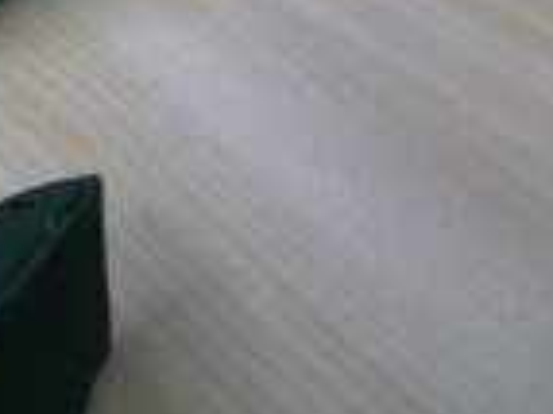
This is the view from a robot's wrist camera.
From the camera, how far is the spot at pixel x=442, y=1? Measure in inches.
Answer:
5.1
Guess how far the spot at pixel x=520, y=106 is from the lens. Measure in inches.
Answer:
4.7
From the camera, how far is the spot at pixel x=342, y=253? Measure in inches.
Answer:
4.4
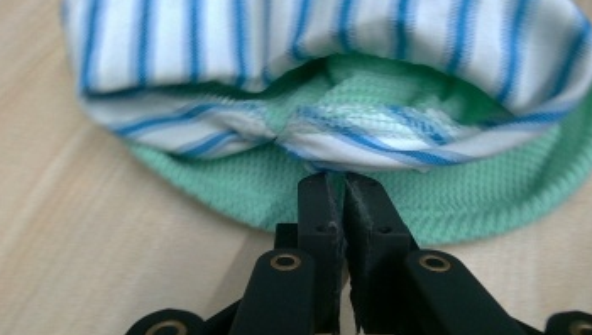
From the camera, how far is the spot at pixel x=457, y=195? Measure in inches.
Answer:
4.2
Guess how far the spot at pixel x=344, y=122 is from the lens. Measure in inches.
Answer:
3.3
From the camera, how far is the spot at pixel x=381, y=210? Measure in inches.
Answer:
3.1
